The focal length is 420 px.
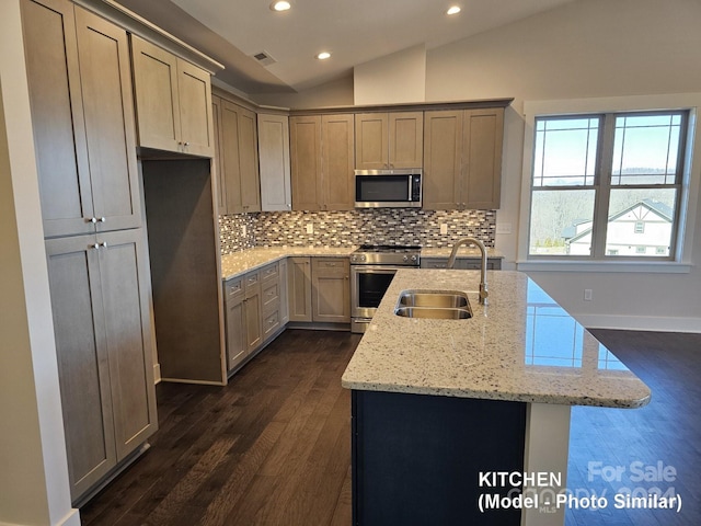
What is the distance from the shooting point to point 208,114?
2.95 m

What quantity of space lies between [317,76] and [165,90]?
7.82 ft

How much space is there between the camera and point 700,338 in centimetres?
431

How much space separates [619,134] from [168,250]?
4652mm

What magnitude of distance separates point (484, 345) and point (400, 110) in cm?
344

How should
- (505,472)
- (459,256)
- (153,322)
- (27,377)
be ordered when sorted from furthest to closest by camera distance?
(459,256) > (153,322) > (27,377) > (505,472)

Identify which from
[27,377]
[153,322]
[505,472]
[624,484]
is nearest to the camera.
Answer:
[505,472]

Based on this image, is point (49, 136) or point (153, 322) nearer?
point (49, 136)

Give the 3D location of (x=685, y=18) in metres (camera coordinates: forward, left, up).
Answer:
(4.12, -3.32, 2.43)

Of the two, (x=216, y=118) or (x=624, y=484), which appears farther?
(x=216, y=118)

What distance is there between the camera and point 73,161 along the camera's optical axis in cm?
182

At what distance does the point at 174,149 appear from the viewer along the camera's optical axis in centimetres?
258

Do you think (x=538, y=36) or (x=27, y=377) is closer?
(x=27, y=377)

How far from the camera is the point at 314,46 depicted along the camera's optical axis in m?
3.69

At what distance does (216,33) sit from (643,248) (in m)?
4.74

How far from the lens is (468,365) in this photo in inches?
53.7

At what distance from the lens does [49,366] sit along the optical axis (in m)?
1.70

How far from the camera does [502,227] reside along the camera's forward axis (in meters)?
4.73

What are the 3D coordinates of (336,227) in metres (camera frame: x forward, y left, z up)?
(4.99, 0.16, 0.43)

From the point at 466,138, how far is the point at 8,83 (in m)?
3.80

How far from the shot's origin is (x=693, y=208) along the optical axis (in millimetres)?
4371

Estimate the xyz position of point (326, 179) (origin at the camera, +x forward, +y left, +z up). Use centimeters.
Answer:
(466, 26, 94)

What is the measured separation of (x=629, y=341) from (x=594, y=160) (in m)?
1.96
